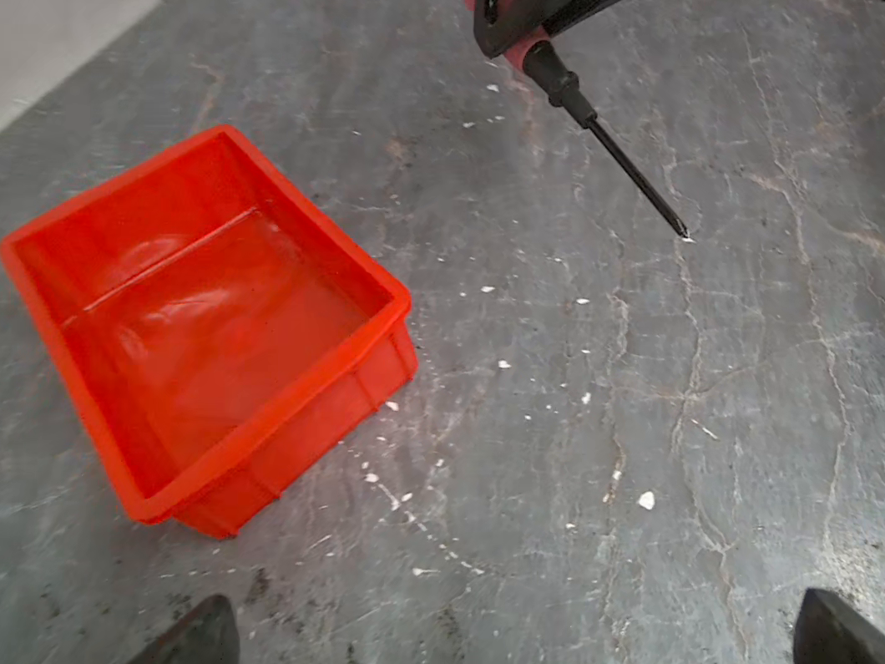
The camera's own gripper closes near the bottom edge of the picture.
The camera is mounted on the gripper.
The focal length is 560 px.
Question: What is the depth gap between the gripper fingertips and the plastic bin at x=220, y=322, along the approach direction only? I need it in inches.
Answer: approximately 9.5 in

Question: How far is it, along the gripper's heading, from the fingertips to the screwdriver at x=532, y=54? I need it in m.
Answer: approximately 0.209 m

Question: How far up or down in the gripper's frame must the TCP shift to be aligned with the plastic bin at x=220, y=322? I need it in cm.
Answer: down 6.3 cm

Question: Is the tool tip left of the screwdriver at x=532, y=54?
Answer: yep

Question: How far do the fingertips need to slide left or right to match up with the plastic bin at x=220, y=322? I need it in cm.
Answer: left 17.4 cm

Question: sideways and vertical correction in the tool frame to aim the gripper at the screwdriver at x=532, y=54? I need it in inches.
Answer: right 0.4 in, up 3.0 in

